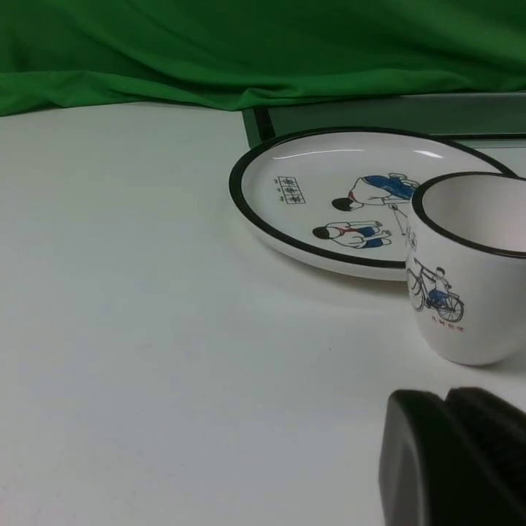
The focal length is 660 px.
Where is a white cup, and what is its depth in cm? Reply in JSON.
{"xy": [500, 232], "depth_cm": 32.9}
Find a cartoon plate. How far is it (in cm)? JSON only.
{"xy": [325, 183], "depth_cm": 47.2}
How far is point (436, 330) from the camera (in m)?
0.311
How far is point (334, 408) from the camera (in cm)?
30.7
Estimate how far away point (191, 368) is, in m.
0.330
